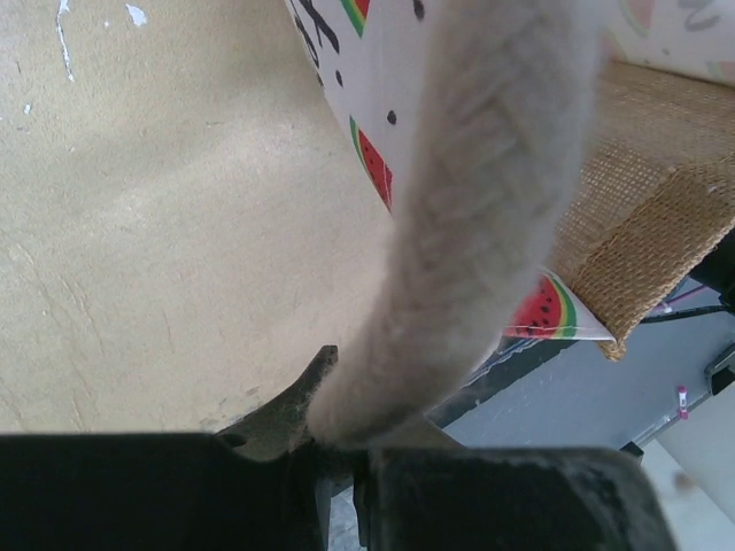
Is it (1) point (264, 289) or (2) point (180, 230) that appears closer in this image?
(2) point (180, 230)

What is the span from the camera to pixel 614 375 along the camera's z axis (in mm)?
569

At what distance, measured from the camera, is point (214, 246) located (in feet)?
0.749

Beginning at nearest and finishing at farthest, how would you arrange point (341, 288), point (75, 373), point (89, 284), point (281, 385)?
point (89, 284)
point (75, 373)
point (341, 288)
point (281, 385)

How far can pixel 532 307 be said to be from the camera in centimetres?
14.3

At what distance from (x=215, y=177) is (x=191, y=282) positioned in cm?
5.9

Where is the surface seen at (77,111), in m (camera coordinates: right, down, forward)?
(-0.115, -0.065, 0.172)

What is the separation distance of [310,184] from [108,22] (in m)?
0.107

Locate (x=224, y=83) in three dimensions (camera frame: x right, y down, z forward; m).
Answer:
(-0.064, -0.084, 0.190)

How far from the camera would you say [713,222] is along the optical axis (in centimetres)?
13.5

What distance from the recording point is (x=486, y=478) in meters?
0.034

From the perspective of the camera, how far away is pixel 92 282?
0.687ft

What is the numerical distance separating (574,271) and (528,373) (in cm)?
32.0

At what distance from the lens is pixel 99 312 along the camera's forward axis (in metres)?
0.218

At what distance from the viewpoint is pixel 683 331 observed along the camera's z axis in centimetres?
60.7

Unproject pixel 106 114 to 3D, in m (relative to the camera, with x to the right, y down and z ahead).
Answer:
(-0.107, -0.066, 0.176)

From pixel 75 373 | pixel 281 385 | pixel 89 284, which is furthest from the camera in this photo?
pixel 281 385

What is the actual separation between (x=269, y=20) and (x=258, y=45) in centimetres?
1.1

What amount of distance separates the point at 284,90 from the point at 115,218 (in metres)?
0.096

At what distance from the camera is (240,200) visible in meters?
0.222

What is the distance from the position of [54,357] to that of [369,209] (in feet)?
0.593

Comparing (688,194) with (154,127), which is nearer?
(688,194)
